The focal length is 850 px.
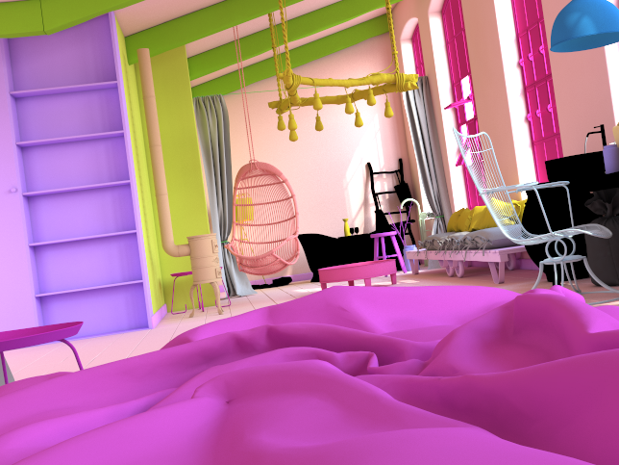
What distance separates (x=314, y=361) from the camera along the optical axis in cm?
131

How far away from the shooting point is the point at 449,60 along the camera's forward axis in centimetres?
1164

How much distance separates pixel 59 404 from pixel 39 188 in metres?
7.04

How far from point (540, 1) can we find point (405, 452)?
832 centimetres

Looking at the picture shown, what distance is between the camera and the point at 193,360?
5.41 ft

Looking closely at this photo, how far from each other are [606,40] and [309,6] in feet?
19.6

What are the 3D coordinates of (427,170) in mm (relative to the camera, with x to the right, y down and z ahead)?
(1658, -866, 11924)

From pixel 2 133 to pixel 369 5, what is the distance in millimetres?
5663

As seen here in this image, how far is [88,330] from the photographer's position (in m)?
8.19

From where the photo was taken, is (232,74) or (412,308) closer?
(412,308)

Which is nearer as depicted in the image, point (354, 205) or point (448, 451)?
point (448, 451)

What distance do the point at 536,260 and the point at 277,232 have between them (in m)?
6.94

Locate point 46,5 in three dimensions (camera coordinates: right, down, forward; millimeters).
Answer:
(-2206, -1907, 7210)

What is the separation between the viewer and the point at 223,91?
13.4m

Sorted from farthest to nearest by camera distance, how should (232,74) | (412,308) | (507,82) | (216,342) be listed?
(232,74) → (507,82) → (412,308) → (216,342)

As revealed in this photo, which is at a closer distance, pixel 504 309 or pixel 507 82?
pixel 504 309

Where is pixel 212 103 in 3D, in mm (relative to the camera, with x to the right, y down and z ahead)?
(-1322, -1768, 11716)

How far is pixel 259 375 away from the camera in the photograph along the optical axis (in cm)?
130

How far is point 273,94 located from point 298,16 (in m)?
2.32

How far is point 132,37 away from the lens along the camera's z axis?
9.28 meters

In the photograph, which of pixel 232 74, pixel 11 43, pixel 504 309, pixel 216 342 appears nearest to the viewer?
pixel 504 309

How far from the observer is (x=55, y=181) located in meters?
8.19

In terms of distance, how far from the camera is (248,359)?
152 centimetres
